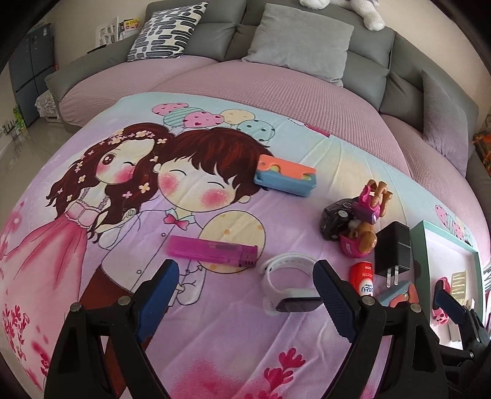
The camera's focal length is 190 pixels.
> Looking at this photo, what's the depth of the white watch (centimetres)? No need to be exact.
around 15 cm
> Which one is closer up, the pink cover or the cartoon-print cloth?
the cartoon-print cloth
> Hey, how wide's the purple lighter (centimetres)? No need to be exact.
around 2 cm
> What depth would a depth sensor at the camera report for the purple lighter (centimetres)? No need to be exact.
around 16 cm
